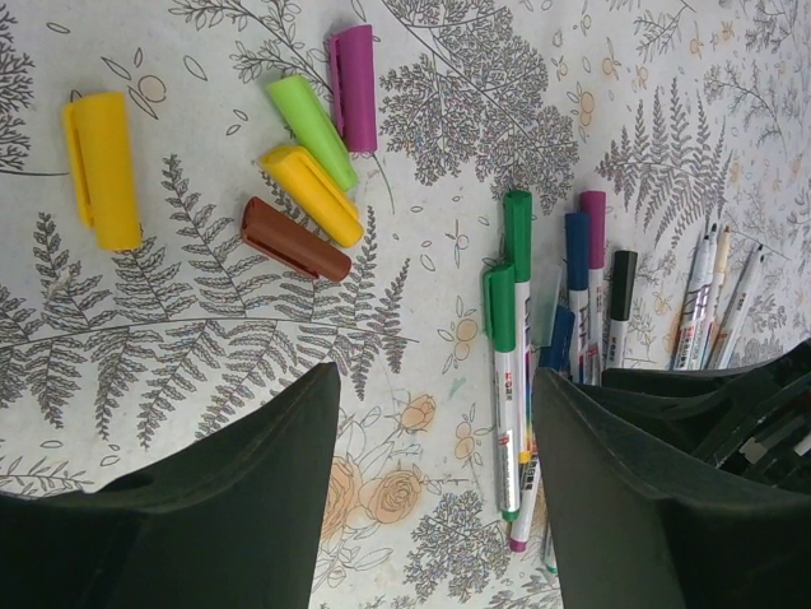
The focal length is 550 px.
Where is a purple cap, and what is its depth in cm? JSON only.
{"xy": [352, 42], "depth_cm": 18.2}
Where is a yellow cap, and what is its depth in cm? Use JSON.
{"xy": [93, 117], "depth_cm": 14.1}
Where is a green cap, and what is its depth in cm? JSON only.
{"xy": [292, 93], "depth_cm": 17.1}
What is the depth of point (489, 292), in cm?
25.3
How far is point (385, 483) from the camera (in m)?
0.244
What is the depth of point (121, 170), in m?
0.147
